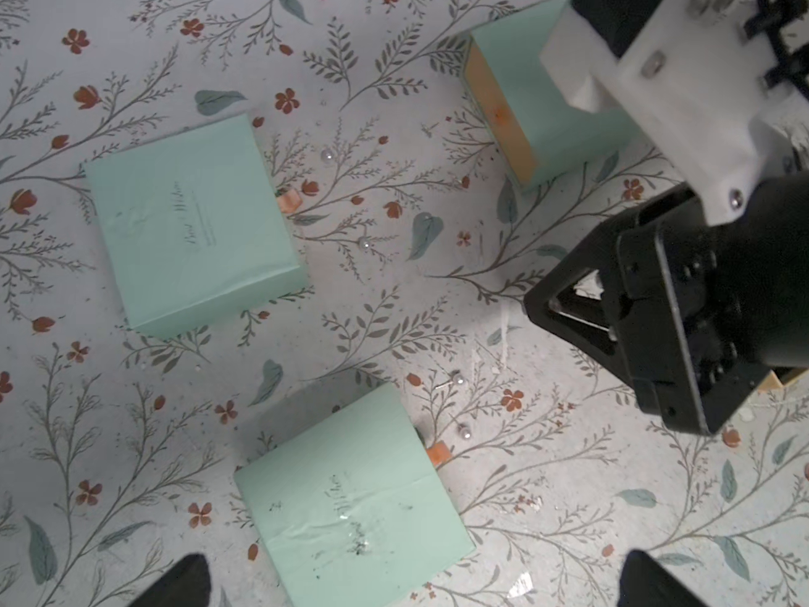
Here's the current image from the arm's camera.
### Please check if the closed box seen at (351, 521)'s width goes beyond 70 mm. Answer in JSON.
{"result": true}

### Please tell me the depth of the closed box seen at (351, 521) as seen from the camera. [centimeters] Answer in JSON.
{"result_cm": 20.7}

